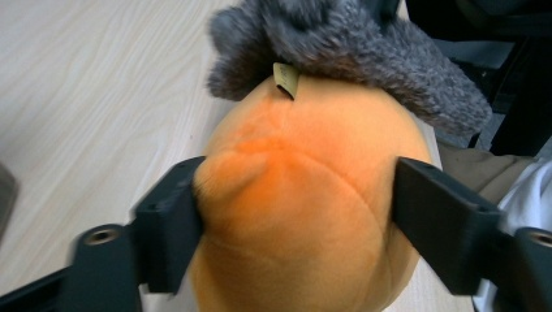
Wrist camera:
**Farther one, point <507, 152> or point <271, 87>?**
Point <507, 152>.

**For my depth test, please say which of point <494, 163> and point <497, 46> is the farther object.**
Point <497, 46>.

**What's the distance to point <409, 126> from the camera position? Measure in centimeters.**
11.0 cm.

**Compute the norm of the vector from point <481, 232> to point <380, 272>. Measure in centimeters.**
3.1 cm.

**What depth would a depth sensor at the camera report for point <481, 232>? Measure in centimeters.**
6.5 cm.

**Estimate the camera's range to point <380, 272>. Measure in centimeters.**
8.6 cm.

